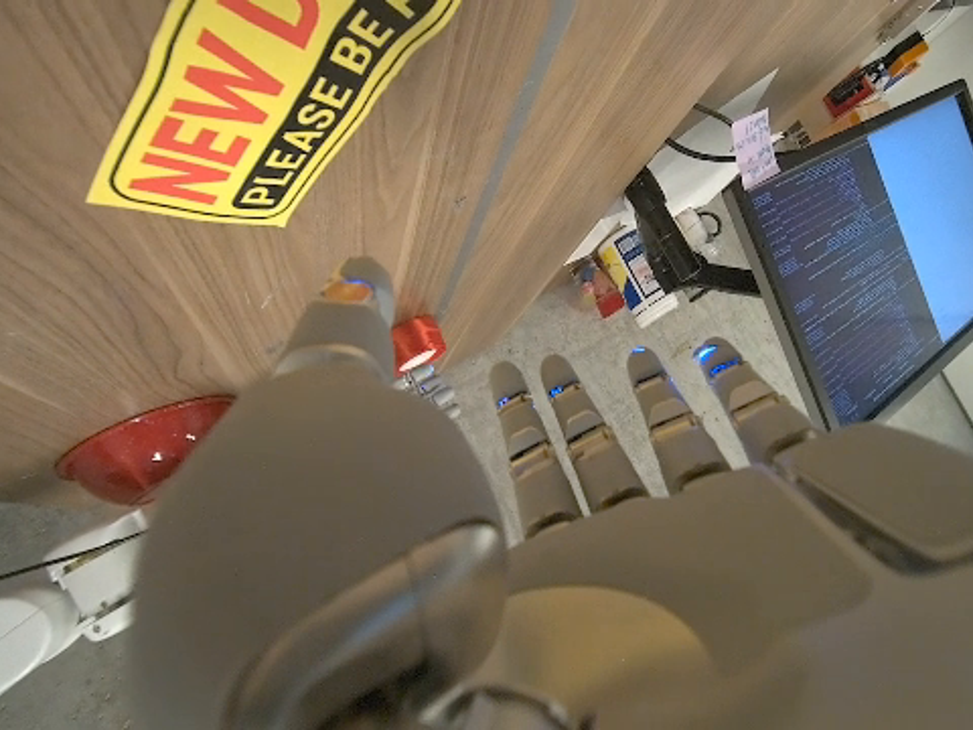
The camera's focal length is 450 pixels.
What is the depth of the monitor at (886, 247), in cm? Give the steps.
Real size: about 37.4 cm
Edges: (840, 133), (938, 372)
Apparent size = sqrt((938 - 840)^2 + (372 - 133)^2) = 258 px
Depth = focal length * real size / apparent size = 450 * 37.4 / 258 = 65.2 cm
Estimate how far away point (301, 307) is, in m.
0.41
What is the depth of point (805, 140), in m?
1.27
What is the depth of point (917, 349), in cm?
69.6
